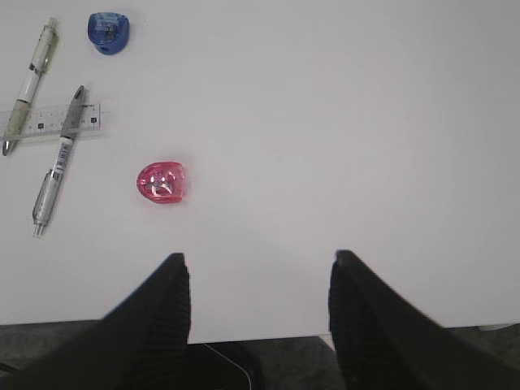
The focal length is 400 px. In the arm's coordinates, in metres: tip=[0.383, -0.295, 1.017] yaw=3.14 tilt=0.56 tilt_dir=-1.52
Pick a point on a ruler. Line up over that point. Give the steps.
Ruler: pixel (44, 121)
Where the gripper would land: (261, 244)
Error right in the image ≈ -0.205 m
Error up in the image ≈ 0.118 m
Image right, in the arm's axes = (cos(yaw), sin(yaw)) = (cos(3.14), sin(3.14)) = (-1.000, 0.002)
Image up, in the arm's axes = (-sin(yaw), cos(yaw)) = (-0.002, -1.000)
Move = error right × image right + error up × image up = -0.205 × (-1.000, 0.002) + 0.118 × (-0.002, -1.000) = (0.205, -0.118) m
Target = tip + move = (0.383, -0.295) + (0.205, -0.118) = (0.588, -0.413) m
Length of the move = √(0.205² + (-0.118)²) = 0.237 m
Lined up to begin with (within 0.02 m)? 0.237 ≥ 0.02, so no
